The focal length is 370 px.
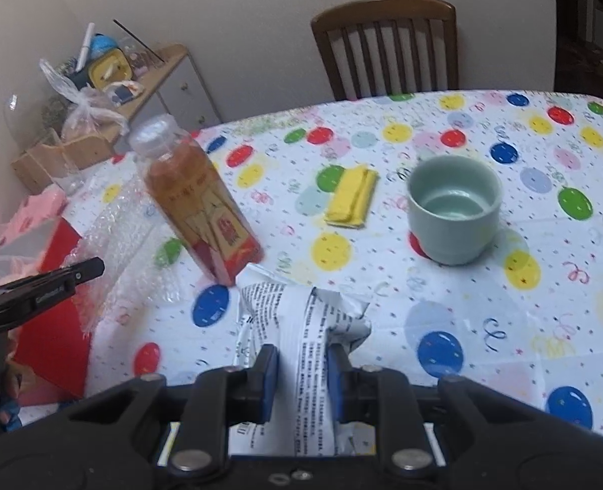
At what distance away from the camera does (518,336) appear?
27.7cm

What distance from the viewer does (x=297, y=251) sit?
1.350ft

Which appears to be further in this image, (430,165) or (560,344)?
(430,165)

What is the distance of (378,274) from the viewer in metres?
0.362

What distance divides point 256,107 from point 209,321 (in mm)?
1128

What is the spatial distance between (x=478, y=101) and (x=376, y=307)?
1.280 ft

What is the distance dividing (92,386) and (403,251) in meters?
0.380

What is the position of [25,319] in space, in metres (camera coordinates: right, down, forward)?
(-0.197, 0.050, 0.210)

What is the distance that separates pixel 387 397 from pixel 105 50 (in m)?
1.354

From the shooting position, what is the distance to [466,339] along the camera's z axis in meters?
0.292

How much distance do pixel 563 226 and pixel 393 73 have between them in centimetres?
101.4

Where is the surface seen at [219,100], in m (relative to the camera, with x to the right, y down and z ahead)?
(-0.308, -0.547, 1.316)

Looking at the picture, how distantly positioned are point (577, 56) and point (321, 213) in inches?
111.48

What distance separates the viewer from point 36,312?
0.718 feet

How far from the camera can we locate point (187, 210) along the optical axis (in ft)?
1.071

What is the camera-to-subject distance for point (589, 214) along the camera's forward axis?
33.0 cm

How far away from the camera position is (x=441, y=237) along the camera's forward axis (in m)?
0.311

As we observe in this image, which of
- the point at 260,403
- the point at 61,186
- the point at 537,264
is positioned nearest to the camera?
the point at 260,403

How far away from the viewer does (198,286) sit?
42.0 cm

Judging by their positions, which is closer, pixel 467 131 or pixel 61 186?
pixel 467 131

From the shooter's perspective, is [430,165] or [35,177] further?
[35,177]

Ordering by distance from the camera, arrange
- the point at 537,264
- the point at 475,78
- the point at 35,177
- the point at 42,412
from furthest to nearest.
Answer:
1. the point at 475,78
2. the point at 35,177
3. the point at 42,412
4. the point at 537,264

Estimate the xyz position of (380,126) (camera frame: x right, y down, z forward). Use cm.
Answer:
(11.6, -17.5, 52.6)
